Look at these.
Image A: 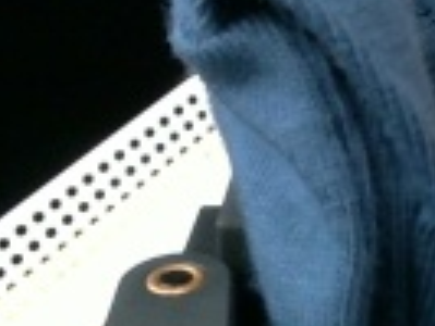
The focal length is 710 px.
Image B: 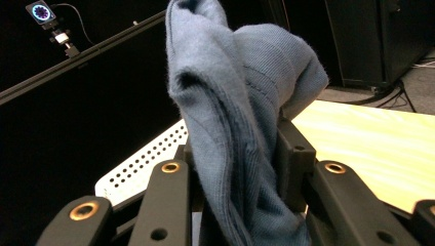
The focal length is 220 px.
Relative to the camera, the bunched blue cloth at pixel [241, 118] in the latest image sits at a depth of 6.8 cm.
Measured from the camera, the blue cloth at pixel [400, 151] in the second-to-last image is 6.7 cm away.
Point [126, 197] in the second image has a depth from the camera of 46.3 cm.
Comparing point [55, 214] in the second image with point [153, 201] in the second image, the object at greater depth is point [55, 214] in the second image.
